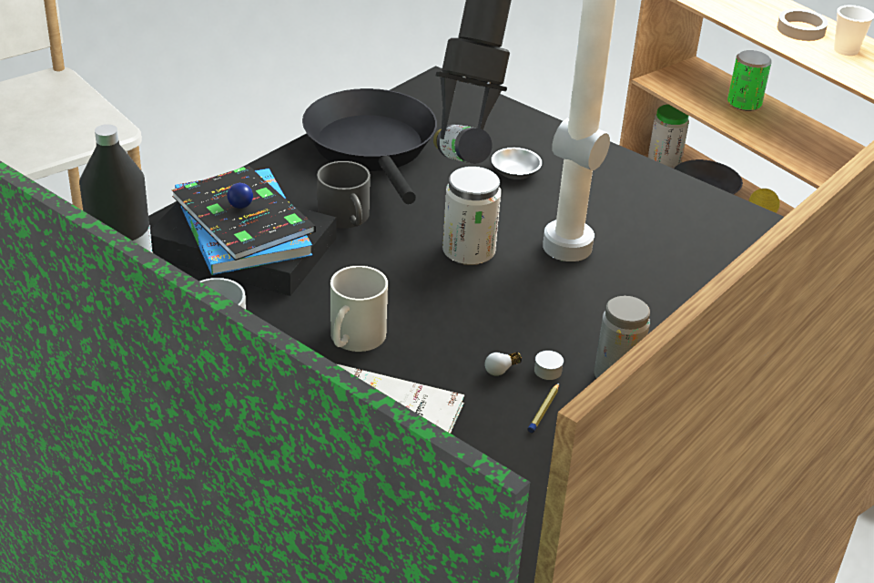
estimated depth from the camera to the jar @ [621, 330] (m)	1.80
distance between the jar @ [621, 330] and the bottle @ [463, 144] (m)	0.36
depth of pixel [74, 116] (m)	3.07
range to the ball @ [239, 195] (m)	2.02
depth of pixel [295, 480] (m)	1.33
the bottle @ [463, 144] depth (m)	1.65
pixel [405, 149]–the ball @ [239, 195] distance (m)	0.42
